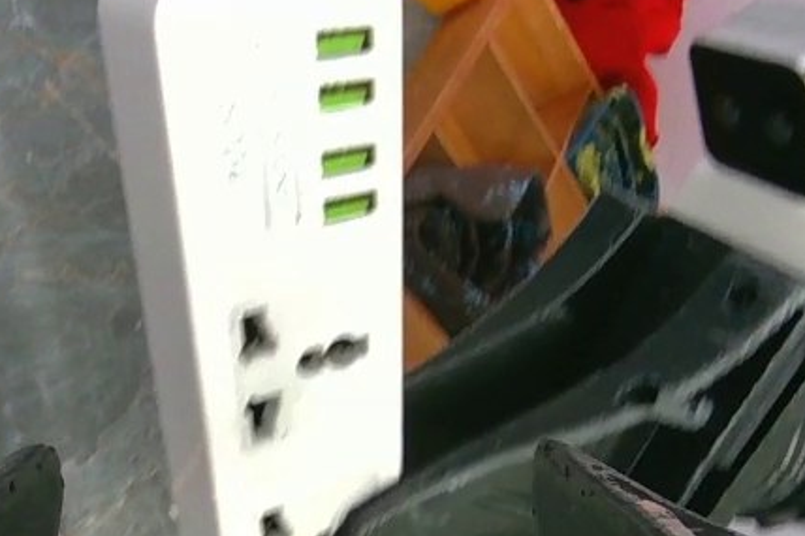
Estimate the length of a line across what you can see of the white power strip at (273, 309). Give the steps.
Actual span ≈ 5.4 cm
Edges: (143, 315), (400, 304)
Apparent span = √((400 - 143)² + (315 - 304)²) = 257 px
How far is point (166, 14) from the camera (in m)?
0.132
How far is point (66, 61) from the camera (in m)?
0.312
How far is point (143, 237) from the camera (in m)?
0.159
